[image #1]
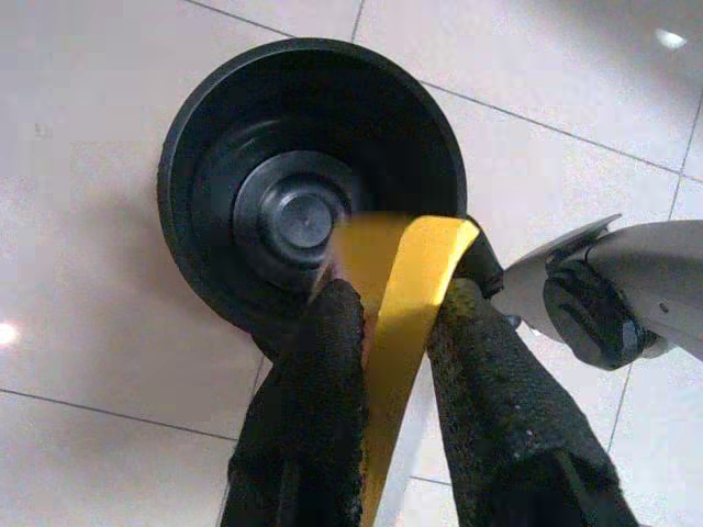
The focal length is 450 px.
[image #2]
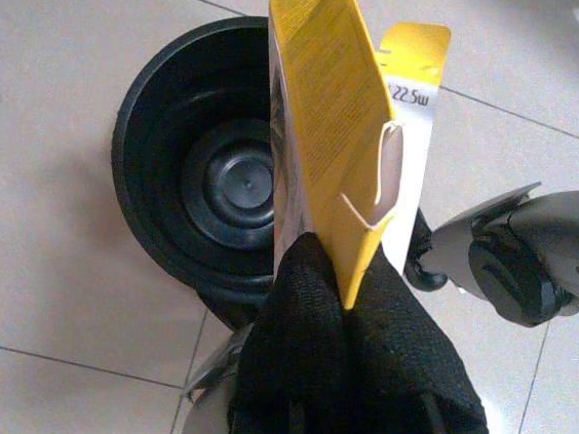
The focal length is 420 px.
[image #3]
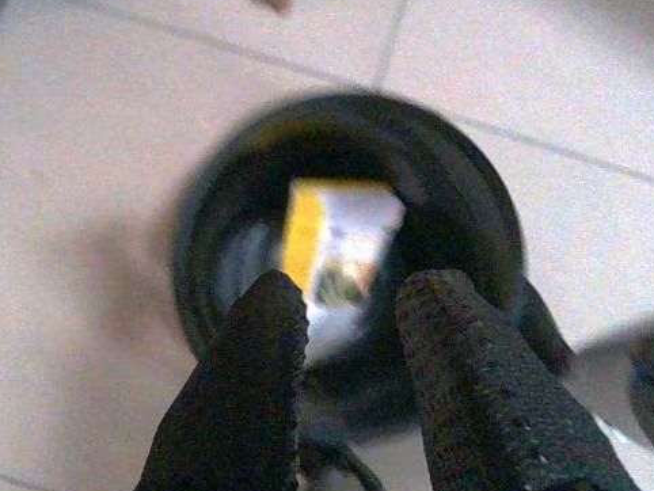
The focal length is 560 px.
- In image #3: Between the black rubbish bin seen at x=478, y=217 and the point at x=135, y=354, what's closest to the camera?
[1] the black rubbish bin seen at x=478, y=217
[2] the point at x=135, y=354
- [1]
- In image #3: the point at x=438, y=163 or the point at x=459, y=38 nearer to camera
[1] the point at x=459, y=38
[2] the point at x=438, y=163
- [2]
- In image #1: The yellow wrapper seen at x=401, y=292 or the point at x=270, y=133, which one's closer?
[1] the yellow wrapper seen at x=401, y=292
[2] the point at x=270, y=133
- [1]
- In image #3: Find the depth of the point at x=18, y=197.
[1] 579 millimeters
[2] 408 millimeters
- [1]
